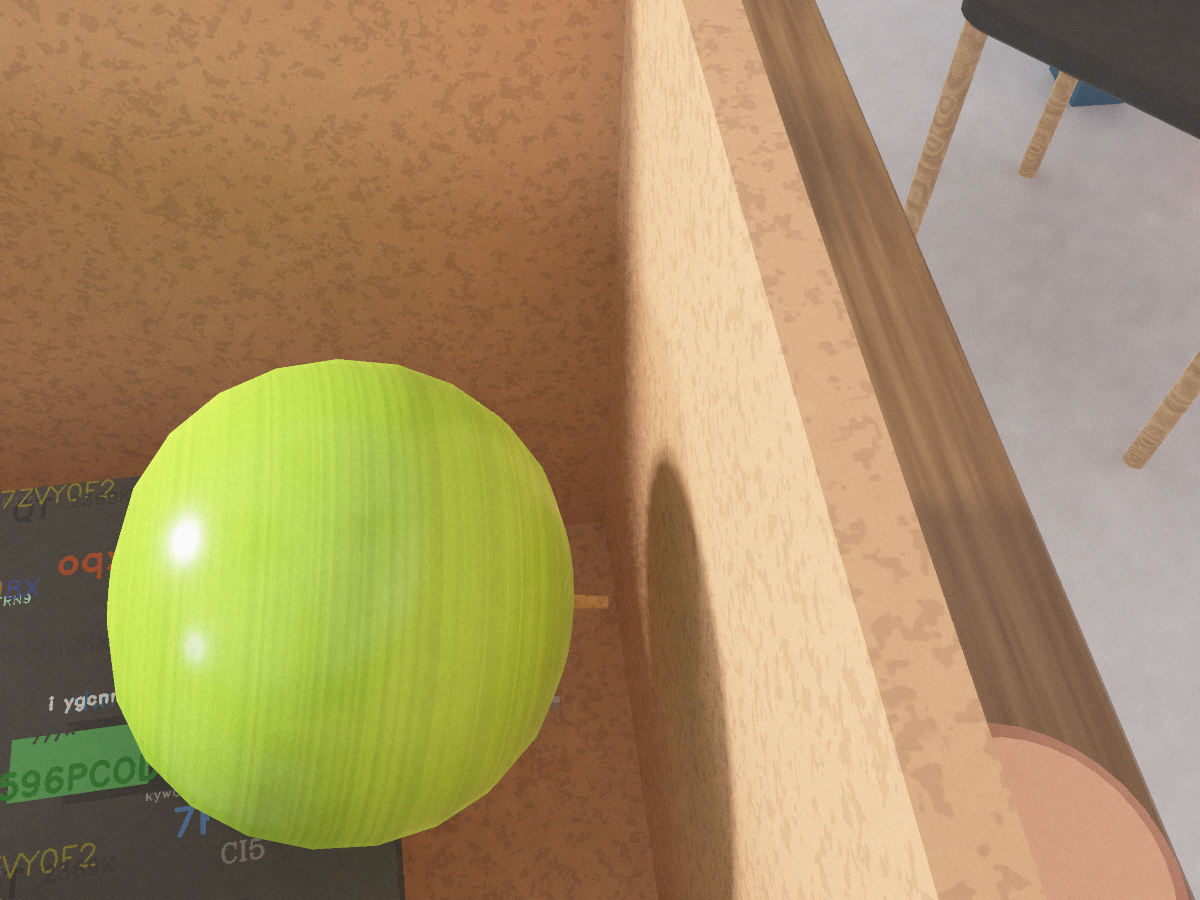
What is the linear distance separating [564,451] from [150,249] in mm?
128

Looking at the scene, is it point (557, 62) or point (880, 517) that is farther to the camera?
point (557, 62)

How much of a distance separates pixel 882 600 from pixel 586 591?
0.247m

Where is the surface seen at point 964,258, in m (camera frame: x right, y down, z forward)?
(0.522, -0.274, 1.546)

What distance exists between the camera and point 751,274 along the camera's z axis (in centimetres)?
12.3

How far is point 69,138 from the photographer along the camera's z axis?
212 millimetres

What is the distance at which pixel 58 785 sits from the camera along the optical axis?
212 millimetres

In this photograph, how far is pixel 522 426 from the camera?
0.306m

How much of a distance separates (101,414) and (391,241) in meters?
0.098

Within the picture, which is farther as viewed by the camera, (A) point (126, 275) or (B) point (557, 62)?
(A) point (126, 275)

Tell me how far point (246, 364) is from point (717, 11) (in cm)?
16.7

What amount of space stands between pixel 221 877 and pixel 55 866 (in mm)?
31

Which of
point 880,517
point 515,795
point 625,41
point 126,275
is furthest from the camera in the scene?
point 515,795

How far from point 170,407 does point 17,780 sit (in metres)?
0.102

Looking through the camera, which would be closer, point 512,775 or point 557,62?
point 557,62

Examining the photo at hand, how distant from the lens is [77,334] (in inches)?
10.05

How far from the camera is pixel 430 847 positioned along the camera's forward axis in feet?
0.961

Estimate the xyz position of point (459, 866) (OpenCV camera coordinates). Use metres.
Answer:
(-0.038, 0.112, 0.290)

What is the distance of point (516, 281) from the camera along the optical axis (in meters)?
0.259

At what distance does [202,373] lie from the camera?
0.272 metres

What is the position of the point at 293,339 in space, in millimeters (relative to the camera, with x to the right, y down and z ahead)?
(-75, -27, 266)

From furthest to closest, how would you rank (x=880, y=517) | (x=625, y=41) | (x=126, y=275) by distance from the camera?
(x=126, y=275) → (x=625, y=41) → (x=880, y=517)

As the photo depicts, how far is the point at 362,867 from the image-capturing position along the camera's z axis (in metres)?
0.209
